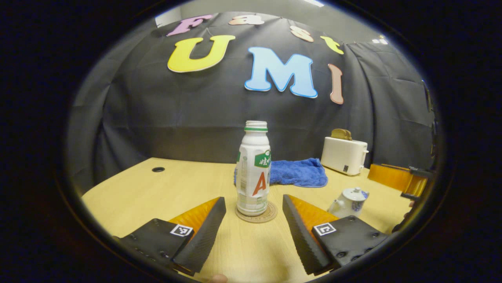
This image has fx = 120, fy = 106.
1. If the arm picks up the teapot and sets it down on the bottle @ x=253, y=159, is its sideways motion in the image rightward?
No.
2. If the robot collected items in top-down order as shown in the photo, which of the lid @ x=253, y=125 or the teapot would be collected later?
The teapot.
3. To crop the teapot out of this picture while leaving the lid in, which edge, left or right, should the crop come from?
Right.
